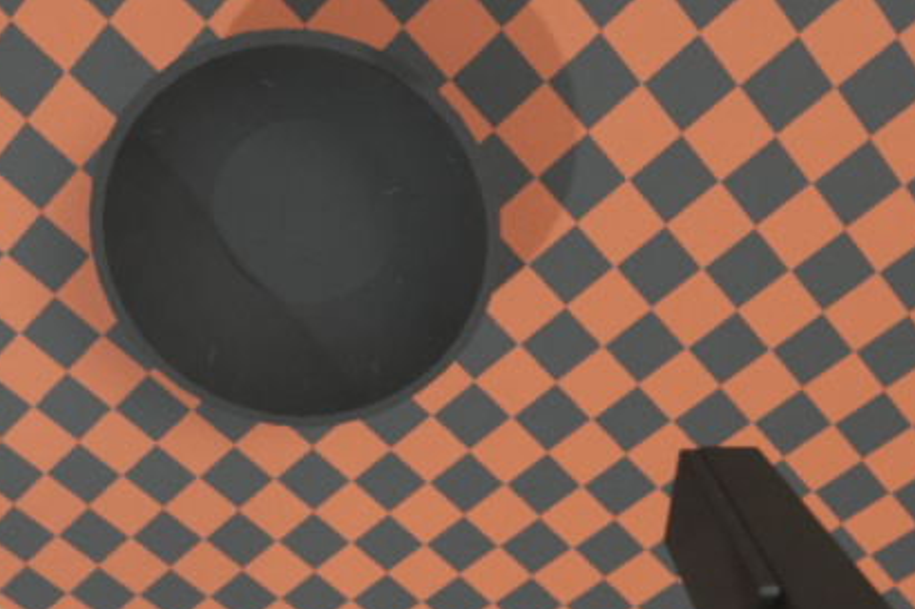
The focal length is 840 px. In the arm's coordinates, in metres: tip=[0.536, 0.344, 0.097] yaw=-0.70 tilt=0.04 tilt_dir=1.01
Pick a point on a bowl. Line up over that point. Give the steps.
Bowl: pixel (295, 228)
Going straight down, the gripper lands at: (350, 227)
Error right in the image: about -0.013 m
Error up in the image: about 0.000 m
Image right, in the arm's axes = (cos(yaw), sin(yaw)) = (cos(-0.70), sin(-0.70)) = (0.765, -0.644)
Image up, in the arm's axes = (-sin(yaw), cos(yaw)) = (0.644, 0.765)
Move = error right * image right + error up * image up = -0.013 * (0.765, -0.644) + 0.000 * (0.644, 0.765) = (-0.010, 0.008) m
New position = tip + move = (0.536, 0.344) + (-0.010, 0.008) = (0.526, 0.352) m
Length of the move = sqrt((-0.010)^2 + 0.008^2) = 0.013 m
Lined up before moving (within 0.02 m)? 0.013 < 0.02, so yes
